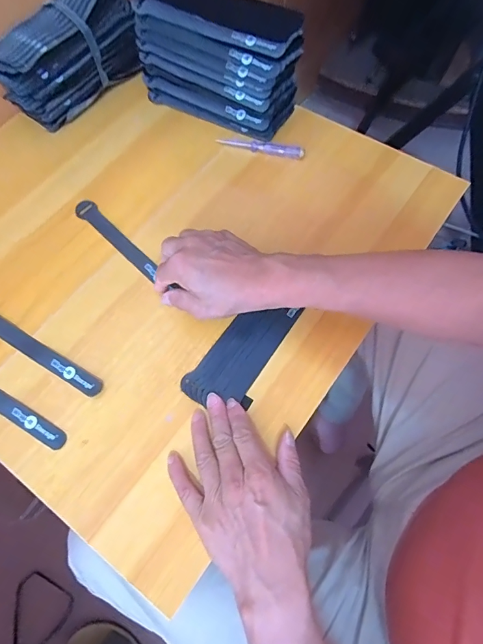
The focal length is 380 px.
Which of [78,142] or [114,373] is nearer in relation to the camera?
[114,373]

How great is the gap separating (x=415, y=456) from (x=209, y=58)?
0.544 m

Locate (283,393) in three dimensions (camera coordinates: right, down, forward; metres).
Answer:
(0.043, 0.076, 0.399)

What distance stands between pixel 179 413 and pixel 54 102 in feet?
1.506

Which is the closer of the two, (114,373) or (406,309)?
(406,309)

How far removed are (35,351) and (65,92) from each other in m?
0.363

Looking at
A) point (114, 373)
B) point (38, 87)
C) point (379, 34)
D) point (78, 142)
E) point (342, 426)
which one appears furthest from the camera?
point (379, 34)

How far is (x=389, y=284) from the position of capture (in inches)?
13.43

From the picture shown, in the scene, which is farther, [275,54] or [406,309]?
[275,54]

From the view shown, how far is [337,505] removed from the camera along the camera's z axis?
607mm

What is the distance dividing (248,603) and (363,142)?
557 mm

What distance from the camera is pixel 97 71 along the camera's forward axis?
1.825 feet

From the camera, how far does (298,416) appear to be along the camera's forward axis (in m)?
0.384

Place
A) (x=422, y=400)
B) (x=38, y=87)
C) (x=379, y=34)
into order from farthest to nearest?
1. (x=379, y=34)
2. (x=38, y=87)
3. (x=422, y=400)

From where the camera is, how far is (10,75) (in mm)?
493

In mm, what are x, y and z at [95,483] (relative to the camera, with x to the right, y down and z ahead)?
(-140, 155, 352)

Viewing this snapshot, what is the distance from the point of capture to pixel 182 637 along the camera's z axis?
339mm

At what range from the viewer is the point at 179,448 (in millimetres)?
366

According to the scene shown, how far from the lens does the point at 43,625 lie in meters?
0.706

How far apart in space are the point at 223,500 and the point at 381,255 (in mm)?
258

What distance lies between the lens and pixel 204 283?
37.1 cm

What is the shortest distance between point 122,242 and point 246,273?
19.9cm

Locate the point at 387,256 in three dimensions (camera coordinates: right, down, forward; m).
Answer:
(0.131, -0.057, 0.357)
